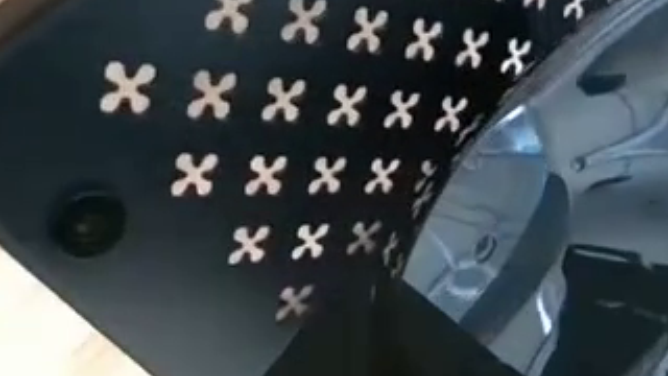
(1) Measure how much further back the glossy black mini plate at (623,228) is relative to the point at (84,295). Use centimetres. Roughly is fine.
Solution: 4 cm
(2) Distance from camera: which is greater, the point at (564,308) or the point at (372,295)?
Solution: the point at (564,308)
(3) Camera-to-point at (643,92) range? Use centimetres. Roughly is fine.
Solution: 13 cm
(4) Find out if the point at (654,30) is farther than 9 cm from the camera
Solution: yes
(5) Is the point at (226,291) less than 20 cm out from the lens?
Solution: yes
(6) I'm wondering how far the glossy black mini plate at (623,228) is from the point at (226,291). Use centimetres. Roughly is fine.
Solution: 8 cm
